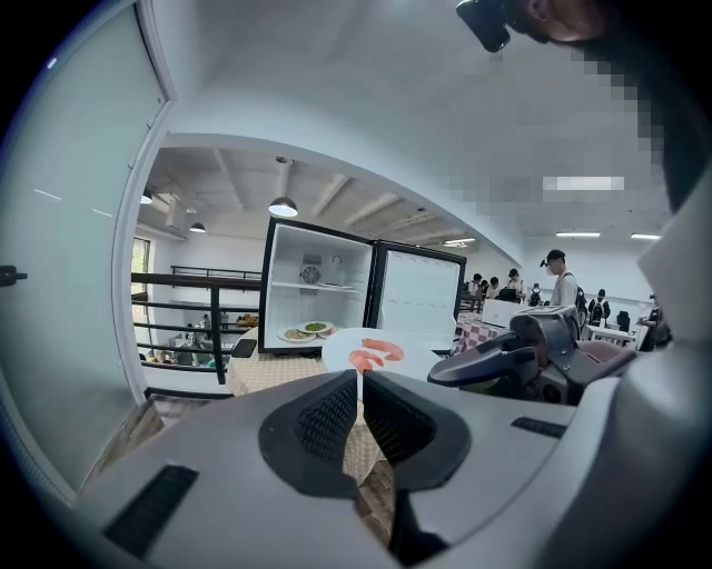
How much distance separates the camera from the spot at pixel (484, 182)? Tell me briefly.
Maybe 8.7 ft.
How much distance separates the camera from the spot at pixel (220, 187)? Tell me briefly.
Maybe 11.2 ft.
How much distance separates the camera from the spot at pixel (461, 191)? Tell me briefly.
Maybe 7.4 ft.
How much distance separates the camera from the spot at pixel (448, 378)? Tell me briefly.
Maybe 0.5 ft.
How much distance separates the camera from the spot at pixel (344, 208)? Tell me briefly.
Maybe 16.0 ft.
